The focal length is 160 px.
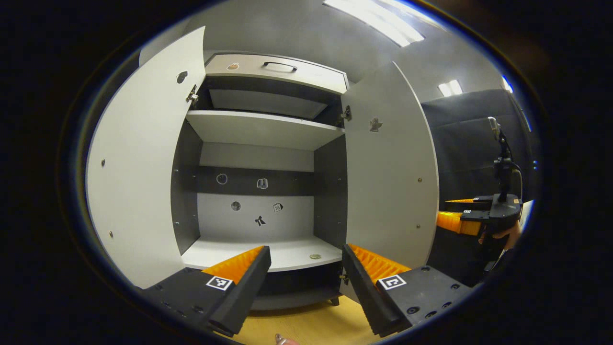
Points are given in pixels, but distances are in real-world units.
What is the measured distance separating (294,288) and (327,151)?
0.649m

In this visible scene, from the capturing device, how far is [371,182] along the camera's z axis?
1.139 ft

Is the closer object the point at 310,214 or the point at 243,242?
the point at 243,242

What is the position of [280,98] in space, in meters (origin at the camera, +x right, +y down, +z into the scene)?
(-0.097, -0.336, 0.515)

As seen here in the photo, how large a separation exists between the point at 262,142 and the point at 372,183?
44.0 cm

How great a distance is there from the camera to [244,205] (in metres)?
0.563

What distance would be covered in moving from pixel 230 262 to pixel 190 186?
0.459m

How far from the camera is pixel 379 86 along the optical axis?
30.5 cm

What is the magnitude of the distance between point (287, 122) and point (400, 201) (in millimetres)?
370

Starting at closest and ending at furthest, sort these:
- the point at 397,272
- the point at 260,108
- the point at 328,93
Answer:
the point at 397,272, the point at 328,93, the point at 260,108

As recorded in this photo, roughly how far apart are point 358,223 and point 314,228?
320 millimetres

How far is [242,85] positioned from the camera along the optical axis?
40.4 cm

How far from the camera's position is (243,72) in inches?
13.59

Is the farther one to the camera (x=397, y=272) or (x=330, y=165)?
(x=330, y=165)

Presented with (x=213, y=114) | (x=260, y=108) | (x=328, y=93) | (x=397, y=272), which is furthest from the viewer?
(x=260, y=108)

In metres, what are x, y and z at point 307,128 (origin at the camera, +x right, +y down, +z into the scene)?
(0.005, -0.166, 0.457)

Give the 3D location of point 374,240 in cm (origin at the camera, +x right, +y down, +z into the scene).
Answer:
(16.3, 17.7, 31.1)

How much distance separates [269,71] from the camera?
0.378 m

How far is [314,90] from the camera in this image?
0.457m

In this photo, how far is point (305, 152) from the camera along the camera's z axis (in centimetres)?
68.5

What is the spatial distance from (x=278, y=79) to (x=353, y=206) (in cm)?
49.6

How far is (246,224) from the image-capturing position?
55.6 centimetres
